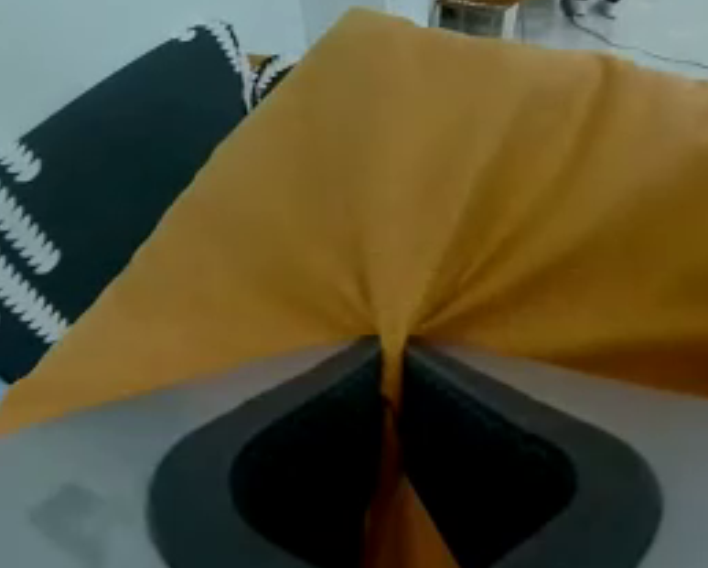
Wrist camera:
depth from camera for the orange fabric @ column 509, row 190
5.6 inches
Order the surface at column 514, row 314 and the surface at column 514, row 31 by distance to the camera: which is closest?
the surface at column 514, row 314
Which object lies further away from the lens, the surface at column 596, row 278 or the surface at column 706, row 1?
the surface at column 706, row 1
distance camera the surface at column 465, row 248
5.5 inches
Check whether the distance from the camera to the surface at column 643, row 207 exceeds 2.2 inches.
yep
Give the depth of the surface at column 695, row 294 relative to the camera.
5.0 inches
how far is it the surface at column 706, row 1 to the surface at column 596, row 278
153.4 inches
